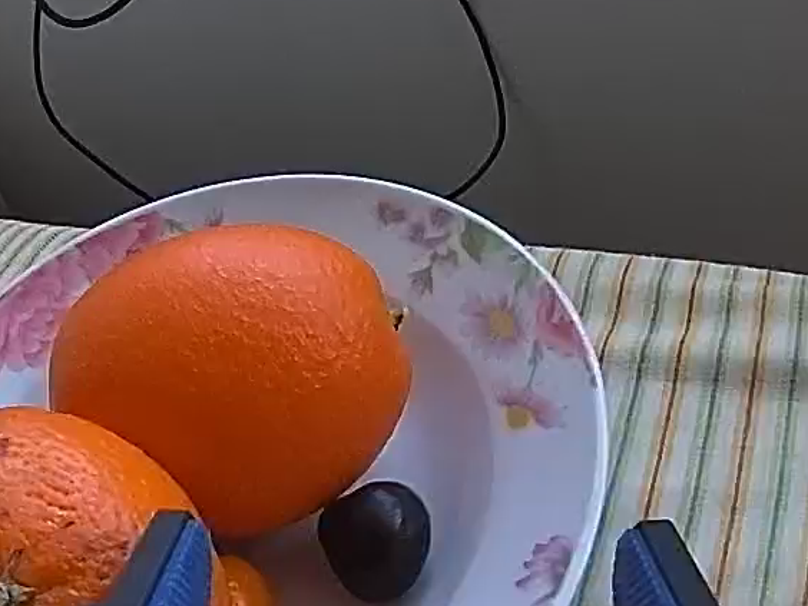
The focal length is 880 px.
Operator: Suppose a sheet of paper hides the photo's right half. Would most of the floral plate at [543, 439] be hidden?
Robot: yes
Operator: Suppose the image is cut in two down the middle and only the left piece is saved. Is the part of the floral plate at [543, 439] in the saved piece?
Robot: no
